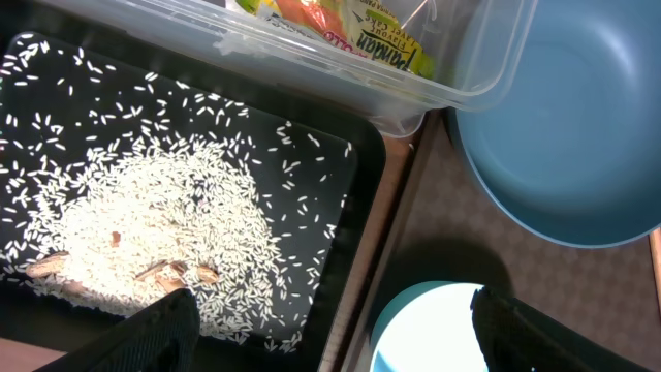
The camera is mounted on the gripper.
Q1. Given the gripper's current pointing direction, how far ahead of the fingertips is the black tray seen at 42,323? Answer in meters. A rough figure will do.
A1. 0.08

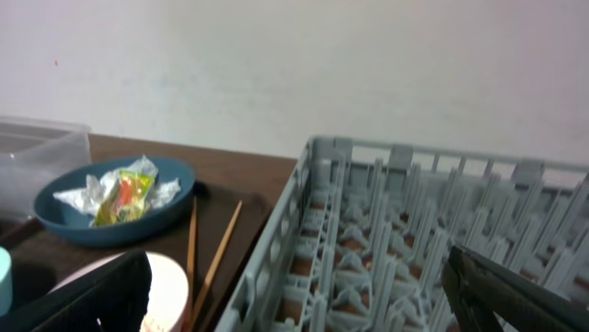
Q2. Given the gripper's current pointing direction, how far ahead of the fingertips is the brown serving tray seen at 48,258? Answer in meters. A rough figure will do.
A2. 0.20

